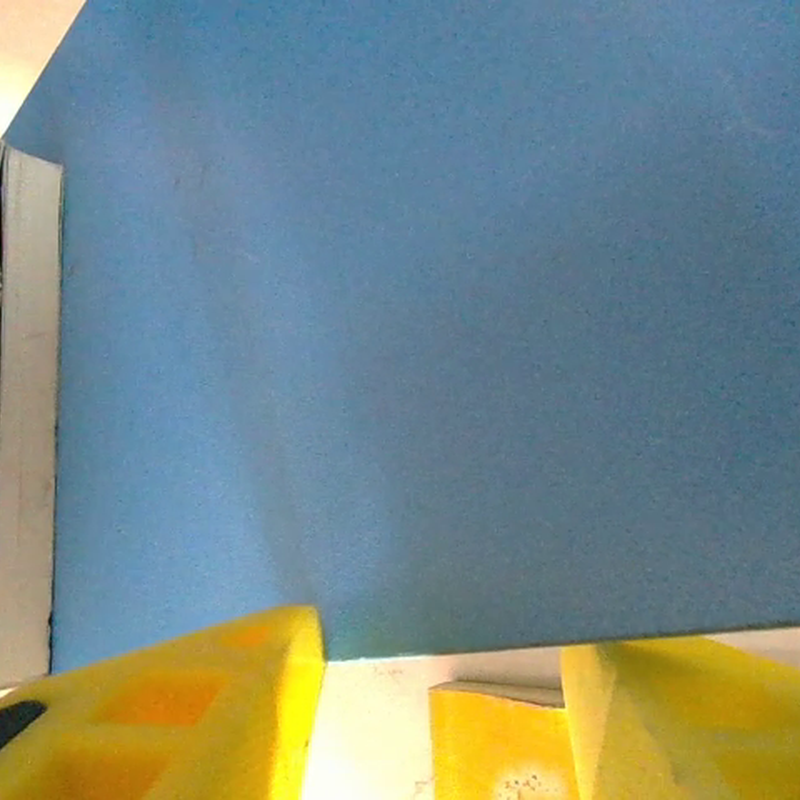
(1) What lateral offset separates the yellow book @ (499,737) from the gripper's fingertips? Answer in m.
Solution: Maybe 0.020 m to the right.
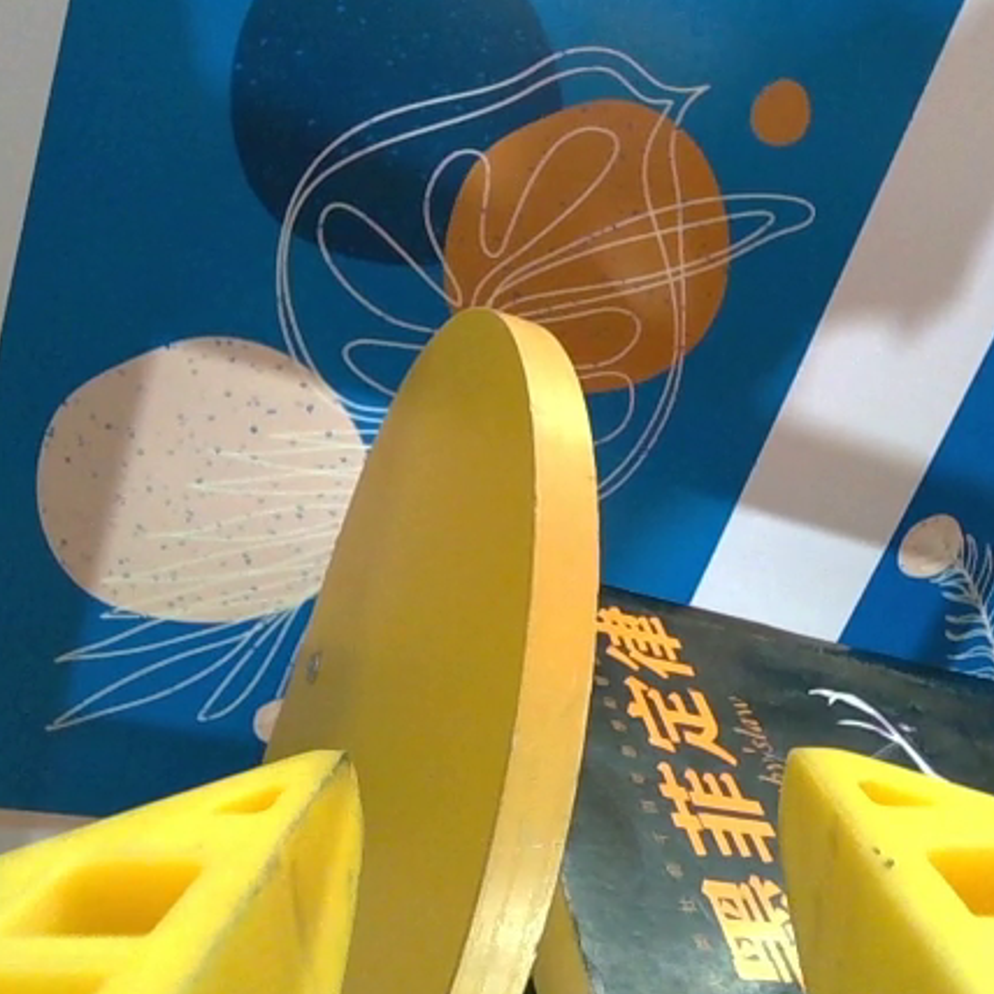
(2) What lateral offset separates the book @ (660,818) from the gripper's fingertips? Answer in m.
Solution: Maybe 0.021 m to the right.
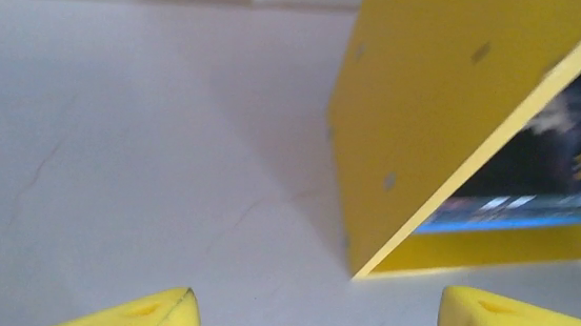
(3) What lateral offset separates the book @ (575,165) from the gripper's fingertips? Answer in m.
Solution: Maybe 0.175 m to the right.
